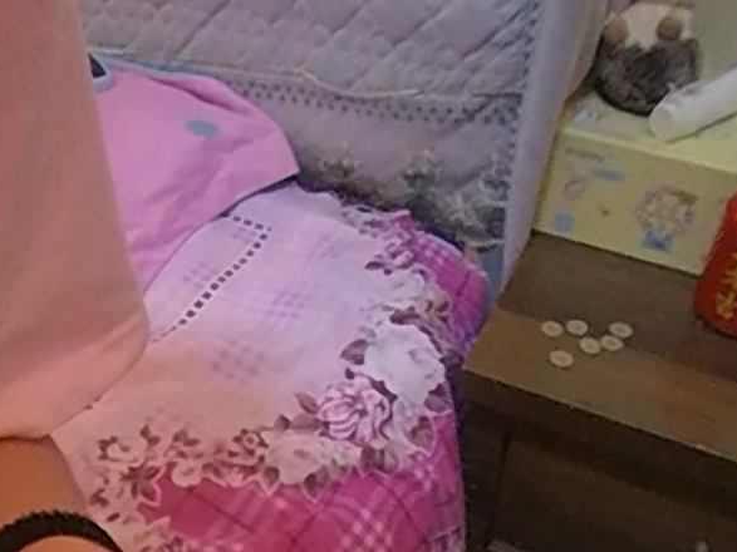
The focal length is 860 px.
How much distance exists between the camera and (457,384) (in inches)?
25.87

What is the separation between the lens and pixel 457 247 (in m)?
0.753

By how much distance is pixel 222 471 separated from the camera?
0.557m

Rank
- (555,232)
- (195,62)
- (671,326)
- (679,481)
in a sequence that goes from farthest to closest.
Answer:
(195,62) → (555,232) → (671,326) → (679,481)

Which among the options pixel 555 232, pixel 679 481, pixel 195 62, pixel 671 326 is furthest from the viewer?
pixel 195 62

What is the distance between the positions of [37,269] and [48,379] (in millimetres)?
45

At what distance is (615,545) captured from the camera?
26.33 inches

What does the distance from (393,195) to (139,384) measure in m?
0.295

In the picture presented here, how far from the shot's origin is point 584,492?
647mm

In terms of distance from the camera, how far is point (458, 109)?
27.42 inches

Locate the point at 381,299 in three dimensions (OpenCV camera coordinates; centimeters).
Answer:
(1.0, 1.8, 66.4)

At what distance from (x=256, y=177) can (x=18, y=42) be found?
0.500 meters

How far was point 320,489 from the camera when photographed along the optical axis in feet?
1.867

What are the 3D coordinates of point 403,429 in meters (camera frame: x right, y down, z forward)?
(0.025, 0.110, 0.613)

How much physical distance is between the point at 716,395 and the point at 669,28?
10.17 inches

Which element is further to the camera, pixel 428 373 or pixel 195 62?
pixel 195 62

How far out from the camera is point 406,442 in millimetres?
607

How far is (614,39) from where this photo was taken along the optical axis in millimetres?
641

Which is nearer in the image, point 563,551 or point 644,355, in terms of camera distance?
point 644,355

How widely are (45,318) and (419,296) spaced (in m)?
0.406

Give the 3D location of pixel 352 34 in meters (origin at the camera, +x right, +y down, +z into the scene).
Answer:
(-0.014, -0.201, 0.710)

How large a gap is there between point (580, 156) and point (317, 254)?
0.225 m

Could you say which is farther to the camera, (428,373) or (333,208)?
(333,208)
